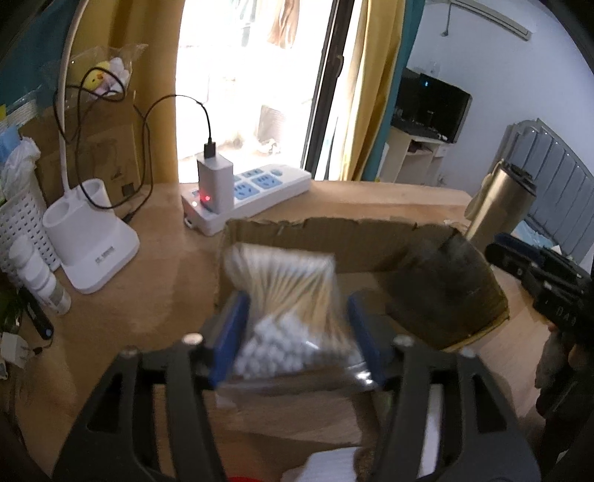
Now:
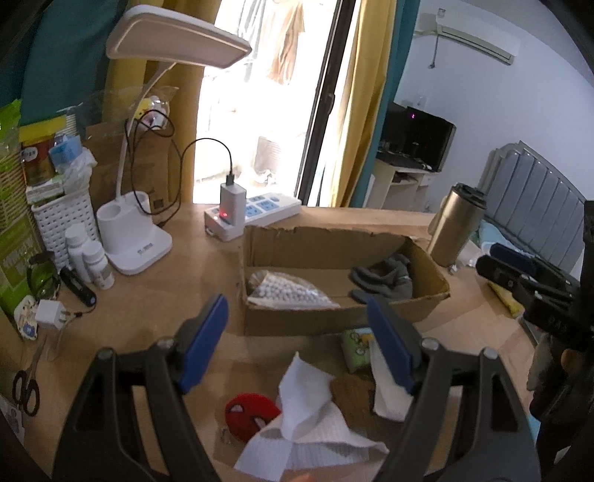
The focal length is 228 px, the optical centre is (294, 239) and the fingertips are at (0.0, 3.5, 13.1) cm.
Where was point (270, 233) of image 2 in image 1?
[267, 229]
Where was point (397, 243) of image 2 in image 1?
[444, 236]
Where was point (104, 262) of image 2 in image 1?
[51, 284]
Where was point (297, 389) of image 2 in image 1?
out of view
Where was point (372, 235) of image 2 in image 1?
[416, 227]
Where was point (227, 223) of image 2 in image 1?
[209, 210]
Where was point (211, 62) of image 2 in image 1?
out of view
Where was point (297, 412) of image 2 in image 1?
out of view
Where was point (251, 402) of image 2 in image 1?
out of view
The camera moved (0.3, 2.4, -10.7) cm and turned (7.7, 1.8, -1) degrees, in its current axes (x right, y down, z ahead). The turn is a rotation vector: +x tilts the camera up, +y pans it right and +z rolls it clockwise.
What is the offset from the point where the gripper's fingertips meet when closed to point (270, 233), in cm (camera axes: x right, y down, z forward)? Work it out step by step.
Same point in image 1: (267, 229)
Lens distortion: small
Corrected for the turn = (267, 229) rotated by (-7.7, -1.8, 1) degrees = (260, 259)
Disparity in y = 259 - 233 = 26 px
Pixels from centre = 259 - 239 = 20 px
Depth = (focal length · move down - pixels from centre · move ahead) / disparity = (228 · 2.4 - 20 · (-10.7)) / 26 = (547.2 - (-214)) / 26 = 761.2 / 26 = 29.3 cm
Right of the camera = (x - centre x) · depth / focal length = (270 - 294) · 29.3 / 228 = -3.1 cm
Down from the camera = (y - centre y) · depth / focal length = (233 - 239) · 29.3 / 228 = -0.8 cm
From the fingertips = (right, down, depth) - fingertips = (-3.1, -0.8, 29.3) - (0.0, 3.5, 13.1) = (-3.1, -4.3, 16.2) cm
Is that point where the fingertips would close? no
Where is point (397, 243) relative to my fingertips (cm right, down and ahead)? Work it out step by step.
Same point in image 1: (444, 236)
Lens distortion: too large to triangulate
Estimated depth ≈ 34.0 cm
Right of the camera ≈ 16.5 cm
Down from the camera ≈ 0.5 cm
From the fingertips = (right, down, depth) - fingertips = (16.5, 0.5, 34.0) - (0.0, 3.5, 13.1) = (16.5, -3.0, 20.9) cm
Is that point where the fingertips would close? no
